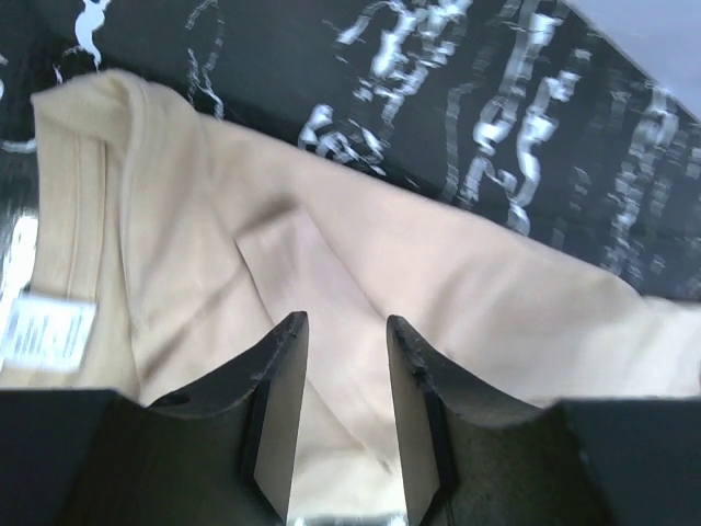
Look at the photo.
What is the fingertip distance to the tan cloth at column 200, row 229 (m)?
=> 0.101 m from the fingertips.
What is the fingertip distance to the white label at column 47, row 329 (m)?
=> 0.141 m from the fingertips.
